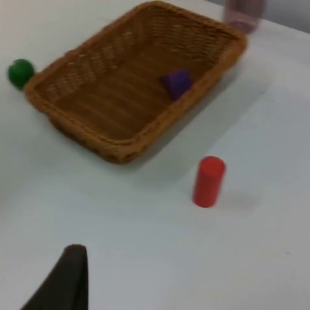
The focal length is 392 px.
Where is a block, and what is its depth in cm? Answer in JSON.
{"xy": [178, 81], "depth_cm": 54.3}
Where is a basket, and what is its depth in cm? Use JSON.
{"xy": [176, 113], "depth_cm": 48.3}
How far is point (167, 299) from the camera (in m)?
0.389
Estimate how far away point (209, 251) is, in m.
0.422
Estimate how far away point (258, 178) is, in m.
0.488
